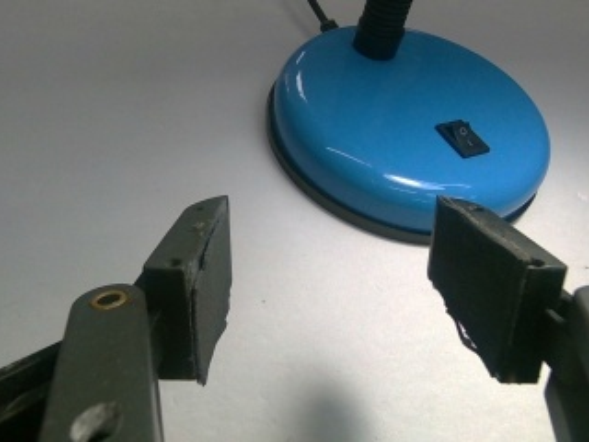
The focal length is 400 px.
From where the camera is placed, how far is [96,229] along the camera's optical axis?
6.12 inches

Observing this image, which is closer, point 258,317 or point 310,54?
point 258,317

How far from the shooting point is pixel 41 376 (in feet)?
0.20

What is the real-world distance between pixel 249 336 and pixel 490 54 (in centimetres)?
26.1

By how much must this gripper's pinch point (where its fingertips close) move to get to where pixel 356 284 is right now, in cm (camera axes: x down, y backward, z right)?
(1.7, -4.3, 1.5)

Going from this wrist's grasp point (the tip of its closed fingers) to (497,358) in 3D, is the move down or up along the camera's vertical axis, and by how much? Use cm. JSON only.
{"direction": "down", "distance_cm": 1.8}

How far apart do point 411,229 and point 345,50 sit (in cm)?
10.4

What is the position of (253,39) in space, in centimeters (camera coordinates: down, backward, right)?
(-11.4, -24.9, -2.6)

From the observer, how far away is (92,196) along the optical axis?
164 mm

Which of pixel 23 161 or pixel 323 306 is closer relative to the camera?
pixel 323 306

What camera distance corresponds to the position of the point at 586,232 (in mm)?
190

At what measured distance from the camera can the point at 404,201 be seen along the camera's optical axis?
0.16 metres

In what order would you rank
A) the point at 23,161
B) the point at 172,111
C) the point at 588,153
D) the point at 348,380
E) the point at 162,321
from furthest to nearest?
1. the point at 588,153
2. the point at 172,111
3. the point at 23,161
4. the point at 348,380
5. the point at 162,321

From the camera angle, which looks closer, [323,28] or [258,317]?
[258,317]

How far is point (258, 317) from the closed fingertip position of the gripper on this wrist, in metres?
0.05

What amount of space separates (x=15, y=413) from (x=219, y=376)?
8.0 cm

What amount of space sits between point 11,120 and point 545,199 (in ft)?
0.85

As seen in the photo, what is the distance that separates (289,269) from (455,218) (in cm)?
7.9

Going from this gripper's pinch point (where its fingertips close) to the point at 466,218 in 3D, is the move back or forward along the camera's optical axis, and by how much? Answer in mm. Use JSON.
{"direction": "back", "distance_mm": 28}

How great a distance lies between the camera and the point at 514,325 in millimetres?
71

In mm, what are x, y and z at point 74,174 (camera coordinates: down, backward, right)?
(-20, -169, -94)

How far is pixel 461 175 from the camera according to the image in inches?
6.55

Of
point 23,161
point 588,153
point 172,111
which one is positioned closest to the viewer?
point 23,161

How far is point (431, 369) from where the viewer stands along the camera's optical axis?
5.53 inches

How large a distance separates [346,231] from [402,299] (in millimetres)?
36

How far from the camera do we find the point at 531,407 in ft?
0.45

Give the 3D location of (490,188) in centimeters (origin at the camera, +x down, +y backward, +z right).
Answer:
(-1.3, -16.6, 8.1)
